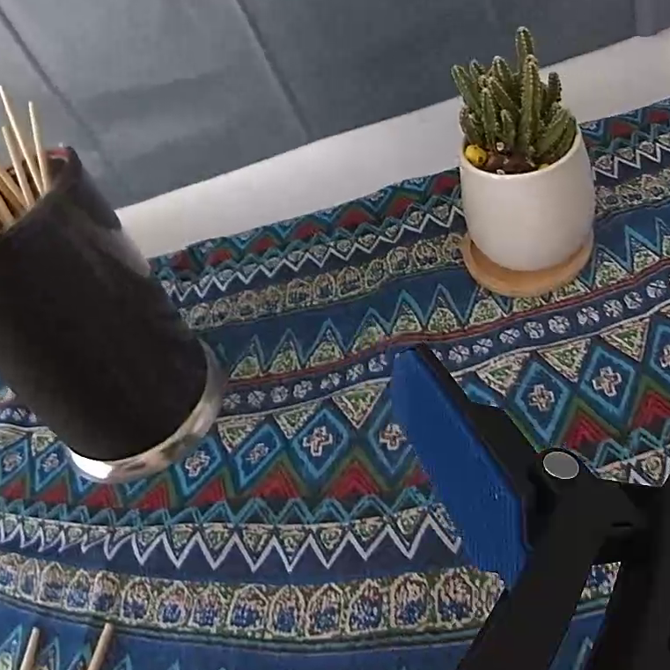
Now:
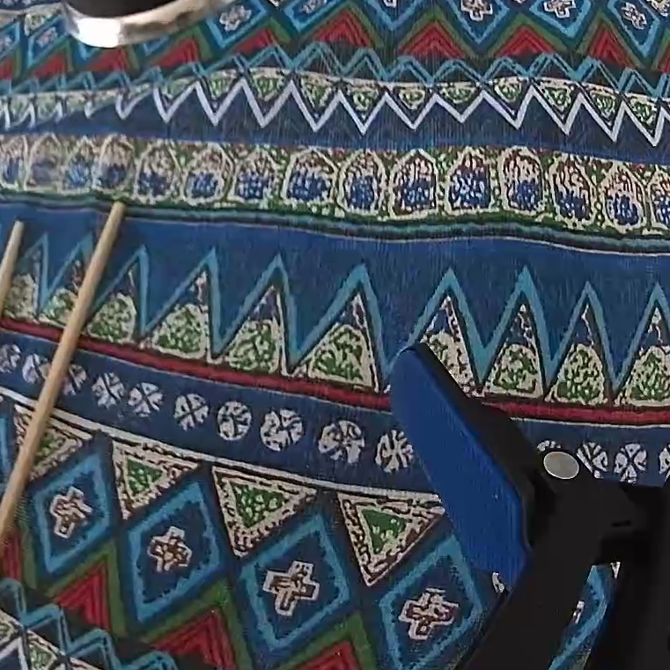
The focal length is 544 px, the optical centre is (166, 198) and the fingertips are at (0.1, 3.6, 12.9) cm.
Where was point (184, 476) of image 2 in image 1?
out of view
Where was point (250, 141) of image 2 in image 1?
[204, 580]
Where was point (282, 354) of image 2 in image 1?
out of view
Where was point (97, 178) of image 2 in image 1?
[92, 603]
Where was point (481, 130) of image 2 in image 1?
[380, 563]
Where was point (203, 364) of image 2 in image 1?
out of view
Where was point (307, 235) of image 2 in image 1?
[243, 653]
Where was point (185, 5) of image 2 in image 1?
[159, 448]
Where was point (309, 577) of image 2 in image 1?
out of view
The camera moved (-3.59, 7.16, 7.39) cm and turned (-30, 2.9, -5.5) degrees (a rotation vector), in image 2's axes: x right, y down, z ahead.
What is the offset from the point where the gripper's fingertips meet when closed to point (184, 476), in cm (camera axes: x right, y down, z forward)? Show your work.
Match in image 1: out of view, so can't triangulate
Estimated depth ≈ 14.0 cm
Right of the camera ≈ 0.5 cm
Down from the camera ≈ 7.9 cm
Offset = (right, down, depth) - fingertips = (0.5, 7.9, 14.0) - (0.1, 3.6, 12.9) = (0.4, 4.3, 1.1) cm
Would the fingertips close on that exact spot? no
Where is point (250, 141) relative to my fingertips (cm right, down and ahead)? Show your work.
Match in image 1: (204, 580)
Lens distortion: too large to triangulate
Estimated depth ≈ 19.5 cm
Right of the camera = (x - centre x) * depth / focal length = (250 - 166) * 19.5 / 544 = 3.0 cm
Down from the camera = (y - centre y) * depth / focal length = (141 - 198) * 19.5 / 544 = -2.0 cm
Offset = (right, down, depth) - fingertips = (3.0, -2.0, 19.5) - (0.1, 3.6, 12.9) = (2.9, -5.6, 6.6) cm
Would the fingertips close on that exact spot? no
